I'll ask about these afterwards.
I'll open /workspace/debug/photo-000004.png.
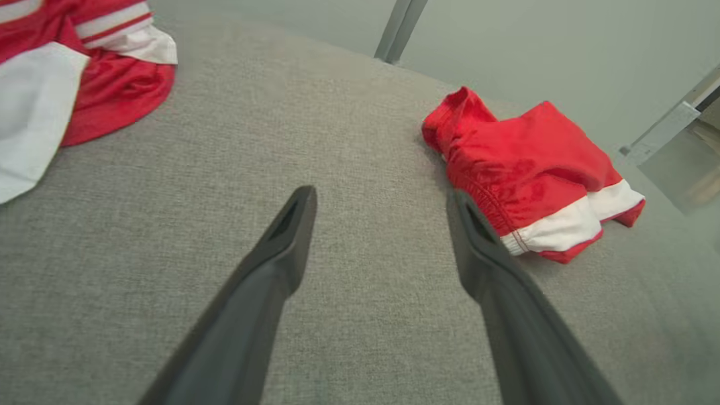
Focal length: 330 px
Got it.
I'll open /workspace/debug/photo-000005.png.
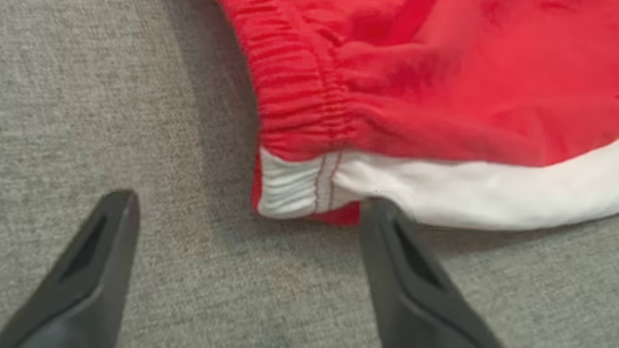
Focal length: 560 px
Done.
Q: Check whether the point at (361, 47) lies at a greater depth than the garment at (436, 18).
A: No
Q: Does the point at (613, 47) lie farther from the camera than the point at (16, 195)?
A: Yes
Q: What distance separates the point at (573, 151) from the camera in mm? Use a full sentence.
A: From the viewpoint of this photo, the point at (573, 151) is 192 mm away.
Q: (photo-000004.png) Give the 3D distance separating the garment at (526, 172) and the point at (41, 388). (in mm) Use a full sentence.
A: A straight line from the garment at (526, 172) to the point at (41, 388) would be 293 mm long.
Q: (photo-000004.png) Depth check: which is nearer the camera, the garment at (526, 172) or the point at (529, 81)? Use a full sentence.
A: Out of the garment at (526, 172) and the point at (529, 81), closest to the camera is the garment at (526, 172).
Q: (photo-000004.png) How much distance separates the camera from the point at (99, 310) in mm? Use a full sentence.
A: The point at (99, 310) sits 149 mm from the camera.
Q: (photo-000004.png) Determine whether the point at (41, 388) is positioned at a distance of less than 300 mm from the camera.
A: Yes
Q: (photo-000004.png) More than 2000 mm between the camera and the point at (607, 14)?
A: No
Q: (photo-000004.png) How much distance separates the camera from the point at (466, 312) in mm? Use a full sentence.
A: The range from the camera to the point at (466, 312) is 217 mm.
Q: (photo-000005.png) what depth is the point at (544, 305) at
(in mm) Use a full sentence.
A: The distance between the lens and the point at (544, 305) is 178 mm.
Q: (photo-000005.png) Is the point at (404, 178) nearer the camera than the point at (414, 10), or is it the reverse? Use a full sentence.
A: Depth-wise, of the point at (404, 178) and the point at (414, 10), the nearer is the point at (404, 178).
